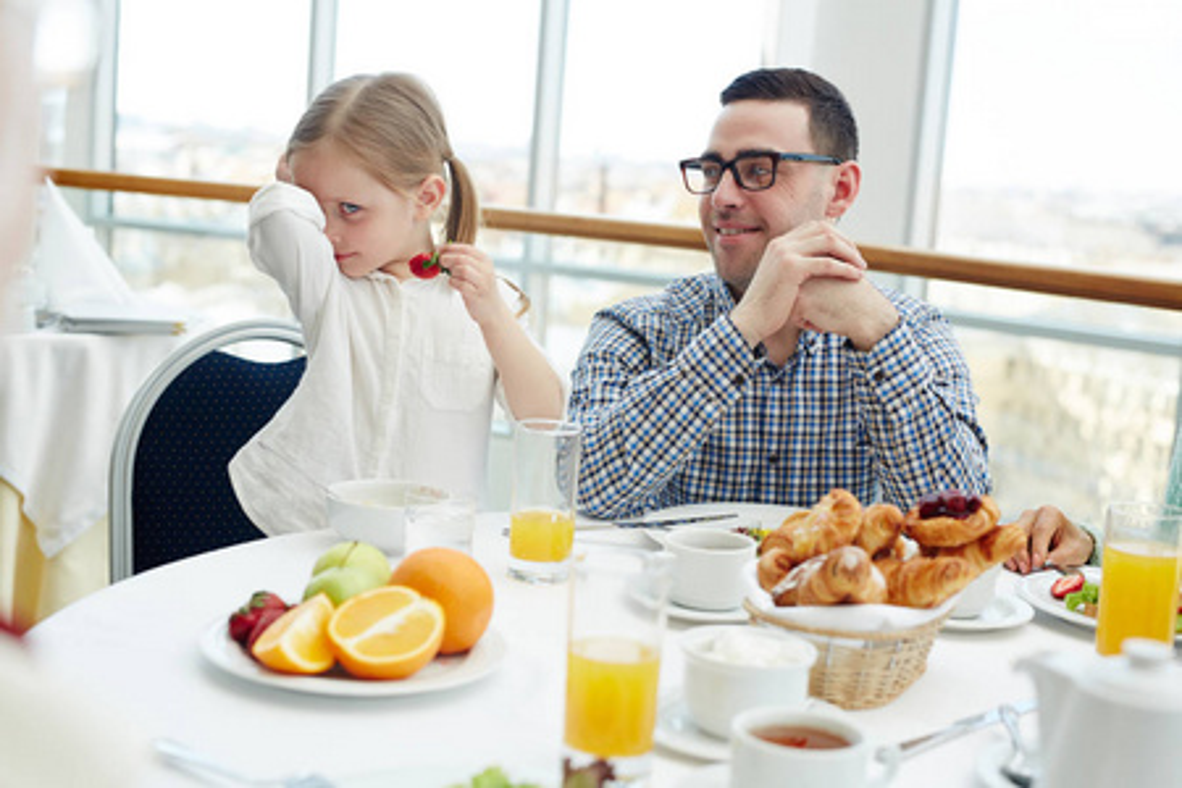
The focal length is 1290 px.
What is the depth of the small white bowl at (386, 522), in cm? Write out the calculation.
Edge pixels: (328, 522), (446, 495)
True size ≈ 12.4 cm
Size in pixels = √((446 - 328)² + (522 - 495)²) = 121 px
Distance from the camera = focal length · true size / size in pixels = 1290 · 12.4 / 121 = 132.2 cm
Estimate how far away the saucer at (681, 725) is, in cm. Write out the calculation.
Edge pixels: (664, 693), (726, 761)
True size ≈ 6.5 cm
Size in pixels = √((726 - 664)² + (761 - 693)²) = 92 px
Distance from the camera = focal length · true size / size in pixels = 1290 · 6.5 / 92 = 91.1 cm
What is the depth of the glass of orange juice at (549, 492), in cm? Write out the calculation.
Edge pixels: (549, 420), (538, 582)
True size ≈ 16.5 cm
Size in pixels = √((549 - 538)² + (582 - 420)²) = 162 px
Distance from the camera = focal length · true size / size in pixels = 1290 · 16.5 / 162 = 131.4 cm
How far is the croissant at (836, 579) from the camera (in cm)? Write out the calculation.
Edge pixels: (770, 591), (887, 587)
True size ≈ 8.9 cm
Size in pixels = √((887 - 770)² + (591 - 587)²) = 117 px
Distance from the camera = focal length · true size / size in pixels = 1290 · 8.9 / 117 = 98.1 cm
